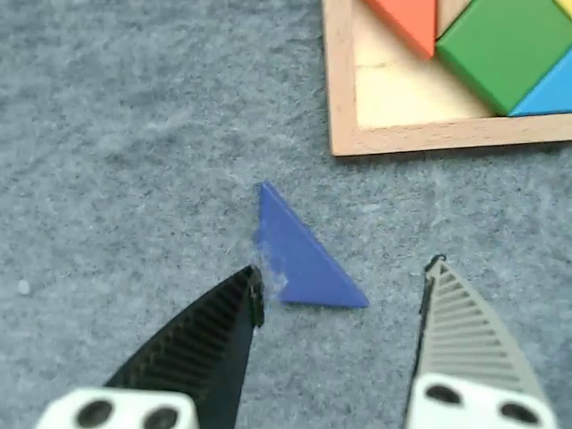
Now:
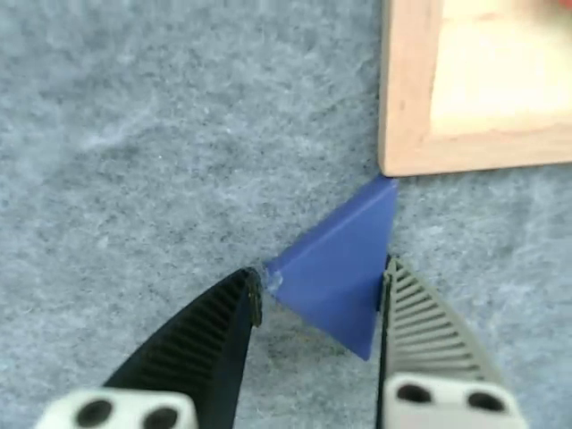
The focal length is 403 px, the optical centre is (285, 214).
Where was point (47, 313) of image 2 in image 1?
[81, 277]
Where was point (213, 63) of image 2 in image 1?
[228, 87]
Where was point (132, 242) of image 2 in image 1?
[160, 213]
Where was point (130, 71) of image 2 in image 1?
[178, 89]
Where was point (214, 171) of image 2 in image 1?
[224, 158]
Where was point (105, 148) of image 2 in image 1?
[154, 139]
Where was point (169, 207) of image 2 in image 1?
[190, 184]
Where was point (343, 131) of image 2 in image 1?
[307, 132]
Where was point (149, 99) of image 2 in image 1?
[187, 107]
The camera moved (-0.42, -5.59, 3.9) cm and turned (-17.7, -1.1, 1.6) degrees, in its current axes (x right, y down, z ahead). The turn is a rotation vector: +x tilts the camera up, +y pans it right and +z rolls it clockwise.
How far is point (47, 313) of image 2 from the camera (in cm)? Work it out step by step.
Same point in image 1: (81, 277)
Lens distortion: small
Without the rotation = (81, 277) rotated by (17.7, 1.1, -1.6) degrees = (91, 157)
Parallax in y = 157 − 313 = -156 px
Pixels from centre = 157 − 214 = -57 px
Depth = (focal length × move down − pixels from centre × move ahead) / parallax = (403 × (-5.59) − (-57) × 3.9) / (-156) = (-2252.77 − (-222.3)) / (-156) = -2030.47 / (-156) = 13.0 cm
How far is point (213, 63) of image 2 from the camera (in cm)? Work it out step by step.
Same point in image 1: (228, 87)
Lens distortion: small
Without the rotation = (228, 87) rotated by (17.7, 1.1, -1.6) degrees = (221, -68)
Parallax in y = -68 − 63 = -131 px
Pixels from centre = -68 − 214 = -282 px
Depth = (focal length × move down − pixels from centre × move ahead) / parallax = (403 × (-5.59) − (-282) × 3.9) / (-131) = (-2252.77 − (-1099.8)) / (-131) = -1152.97 / (-131) = 8.8 cm
